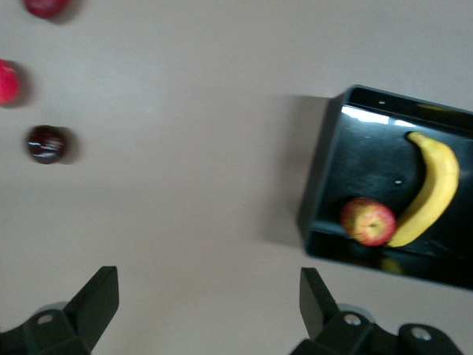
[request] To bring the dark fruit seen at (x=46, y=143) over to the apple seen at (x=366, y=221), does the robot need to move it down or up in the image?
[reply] Down.
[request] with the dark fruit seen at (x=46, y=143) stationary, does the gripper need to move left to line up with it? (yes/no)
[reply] Yes.
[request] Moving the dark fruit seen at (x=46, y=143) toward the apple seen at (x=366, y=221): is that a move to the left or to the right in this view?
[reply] Right.
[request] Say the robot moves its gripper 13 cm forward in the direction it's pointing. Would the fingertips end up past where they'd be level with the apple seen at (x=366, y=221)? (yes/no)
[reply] No.
